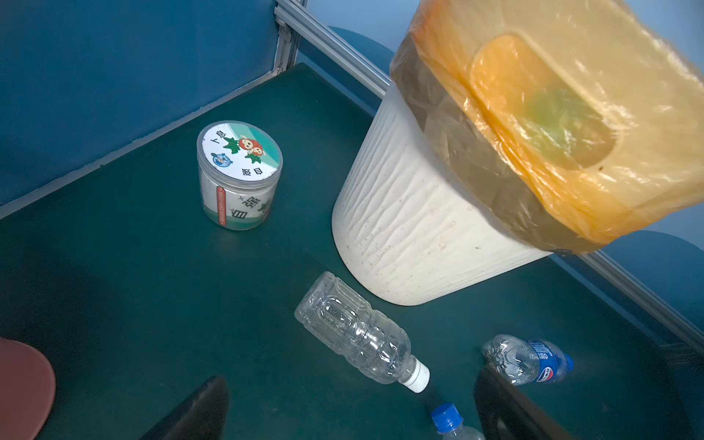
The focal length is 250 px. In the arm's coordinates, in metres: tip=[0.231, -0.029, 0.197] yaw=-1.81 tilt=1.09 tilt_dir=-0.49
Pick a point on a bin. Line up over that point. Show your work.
Bin: pixel (411, 229)
Where the gripper would land: (263, 393)
Offset right in the picture ≈ 0.093 m
Offset up in the picture ≈ 0.120 m
Picture right, in the arm's axes = (cos(yaw), sin(yaw)) = (cos(-1.81), sin(-1.81)) = (-0.237, -0.972)
Picture up, in the arm's axes = (-sin(yaw), cos(yaw)) = (0.972, -0.237)
Move = offset right × picture right + offset up × picture up = 0.093 × (-0.237, -0.972) + 0.120 × (0.972, -0.237) = (0.095, -0.119) m
Goal = tip + move = (0.231, -0.029) + (0.095, -0.119) = (0.326, -0.148) m
Distance to move = √(0.095² + (-0.119)²) = 0.152 m
Lined up before the move (within 0.02 m)? 0.152 ≥ 0.02, so no
